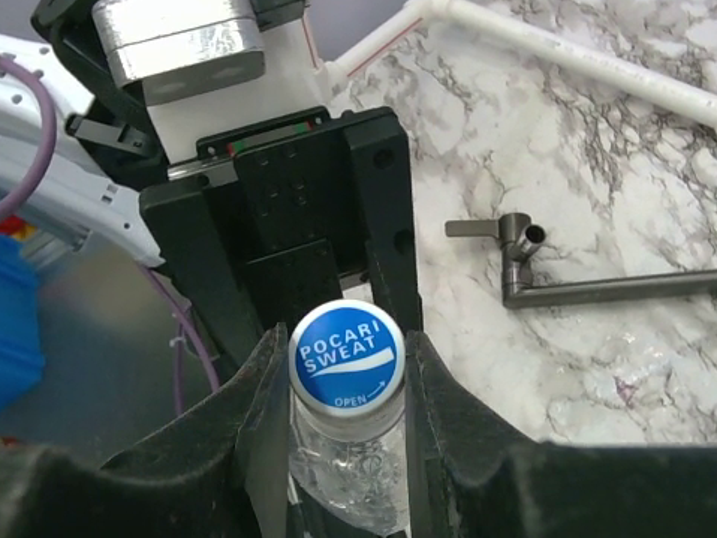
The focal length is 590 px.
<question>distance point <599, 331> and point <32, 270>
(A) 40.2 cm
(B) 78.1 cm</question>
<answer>(B)</answer>
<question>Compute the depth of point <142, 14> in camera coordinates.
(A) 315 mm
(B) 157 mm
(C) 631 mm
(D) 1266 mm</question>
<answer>(B)</answer>
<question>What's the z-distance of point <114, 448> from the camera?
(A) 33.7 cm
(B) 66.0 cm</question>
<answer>(B)</answer>
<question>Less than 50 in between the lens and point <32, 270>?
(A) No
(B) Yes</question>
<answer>(B)</answer>
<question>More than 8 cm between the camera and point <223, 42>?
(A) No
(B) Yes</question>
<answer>(B)</answer>
